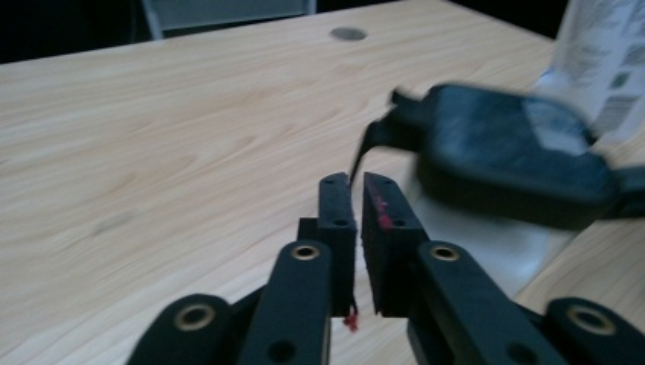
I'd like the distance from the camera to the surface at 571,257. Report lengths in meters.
0.199 m from the camera.
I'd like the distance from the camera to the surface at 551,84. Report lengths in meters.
0.257 m from the camera.
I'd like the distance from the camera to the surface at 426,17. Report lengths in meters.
0.507 m from the camera.
